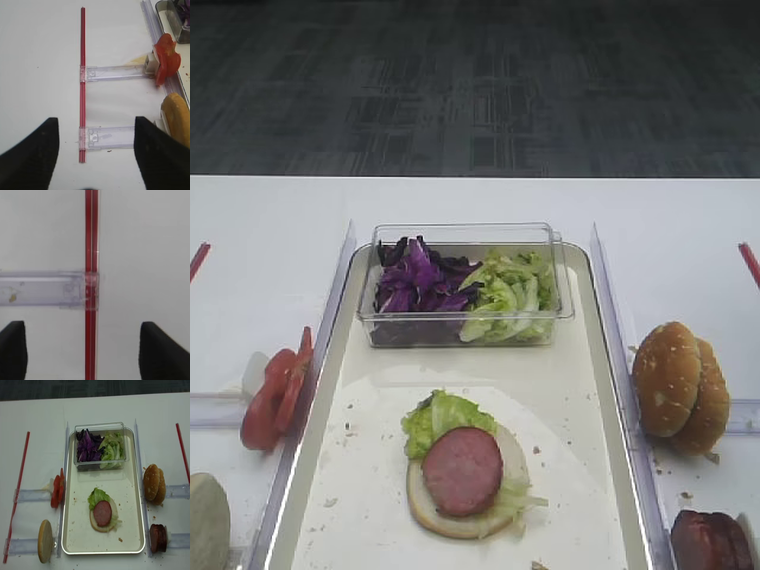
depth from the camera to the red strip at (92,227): 22.3cm
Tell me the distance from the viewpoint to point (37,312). 25.5cm
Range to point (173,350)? 9.4cm
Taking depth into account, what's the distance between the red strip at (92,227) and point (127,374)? 16.3cm
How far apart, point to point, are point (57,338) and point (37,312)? 3.5cm
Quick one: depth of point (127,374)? 29.3cm
